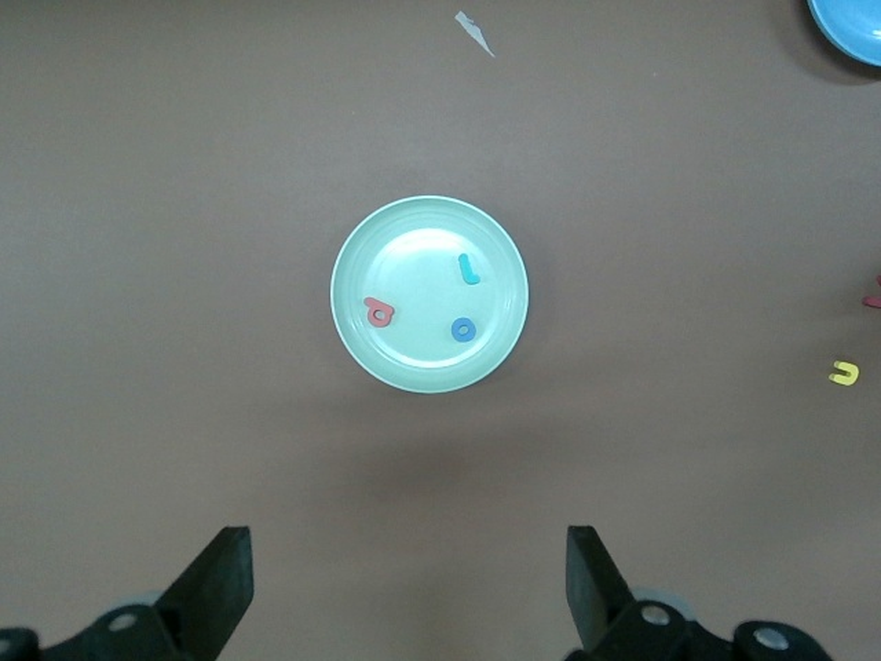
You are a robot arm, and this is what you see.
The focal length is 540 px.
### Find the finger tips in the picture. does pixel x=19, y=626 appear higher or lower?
Lower

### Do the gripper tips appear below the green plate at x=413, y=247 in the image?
Yep

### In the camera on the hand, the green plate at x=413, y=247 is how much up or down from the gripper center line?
0.119 metres up

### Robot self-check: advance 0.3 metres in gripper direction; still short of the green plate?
Yep

